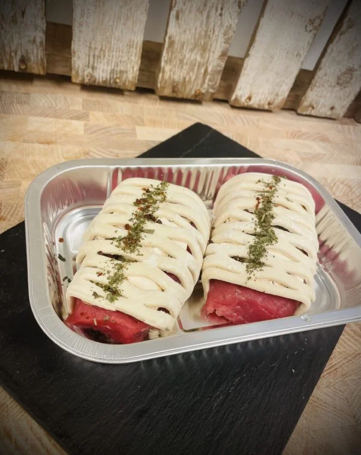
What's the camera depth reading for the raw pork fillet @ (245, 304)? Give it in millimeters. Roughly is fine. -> The camera is 382 millimeters from the raw pork fillet @ (245, 304).
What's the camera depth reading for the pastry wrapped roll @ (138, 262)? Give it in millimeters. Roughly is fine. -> The camera is 359 millimeters from the pastry wrapped roll @ (138, 262).
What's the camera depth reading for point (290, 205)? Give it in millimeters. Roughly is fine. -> The camera is 431 millimeters from point (290, 205).
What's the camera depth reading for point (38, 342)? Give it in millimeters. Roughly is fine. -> The camera is 350 millimeters from point (38, 342).
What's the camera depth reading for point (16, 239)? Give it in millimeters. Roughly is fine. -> The camera is 406 millimeters from point (16, 239).
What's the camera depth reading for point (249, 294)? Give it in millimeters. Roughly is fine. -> The camera is 380 millimeters from point (249, 294).
